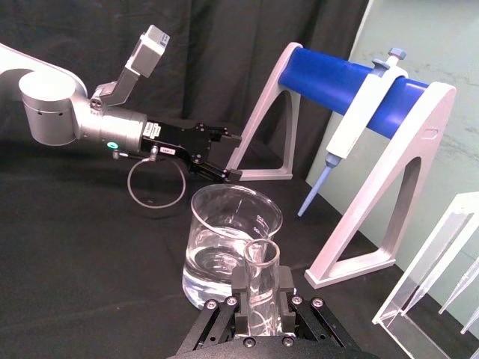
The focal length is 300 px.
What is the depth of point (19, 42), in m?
0.656
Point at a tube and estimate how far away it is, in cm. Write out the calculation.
Position in the image: (262, 252)
Endpoints: (246, 287), (278, 287)
Size in the image = 278 - 246 = 32 px
Actual size ≈ 1.5 cm
Depth = focal length * actual size / size in the image = 300 * 1.5 / 32 = 14.1 cm
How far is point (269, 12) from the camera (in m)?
0.795
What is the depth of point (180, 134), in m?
0.433
